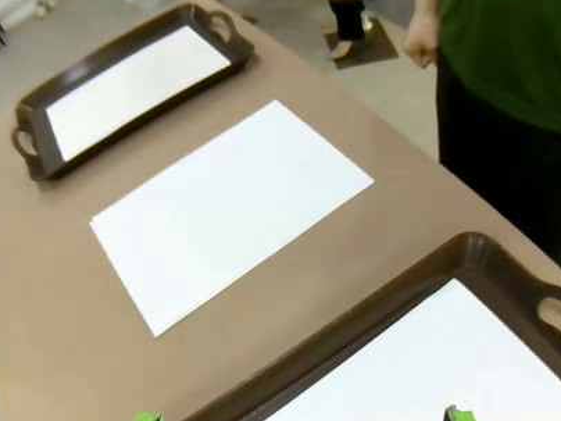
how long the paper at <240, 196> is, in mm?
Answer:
298
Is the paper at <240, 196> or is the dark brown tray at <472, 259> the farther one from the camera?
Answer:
paper
